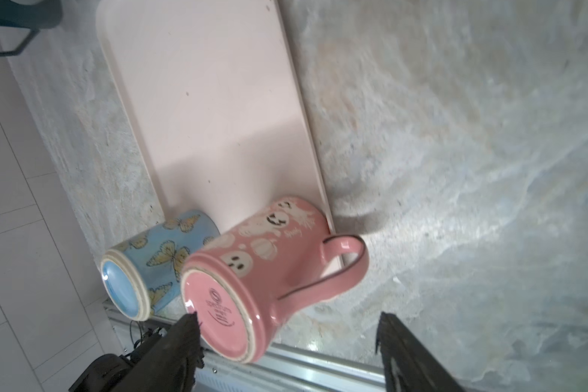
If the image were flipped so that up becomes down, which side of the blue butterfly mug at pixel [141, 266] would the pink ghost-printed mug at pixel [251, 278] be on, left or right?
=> right
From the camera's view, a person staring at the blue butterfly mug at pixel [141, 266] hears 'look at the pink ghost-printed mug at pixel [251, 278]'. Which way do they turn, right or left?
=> right
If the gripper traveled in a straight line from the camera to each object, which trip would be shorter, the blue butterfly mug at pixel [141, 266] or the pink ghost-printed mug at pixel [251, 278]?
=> the pink ghost-printed mug
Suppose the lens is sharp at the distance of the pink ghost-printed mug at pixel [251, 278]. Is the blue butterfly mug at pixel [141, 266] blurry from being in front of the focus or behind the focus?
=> behind the focus
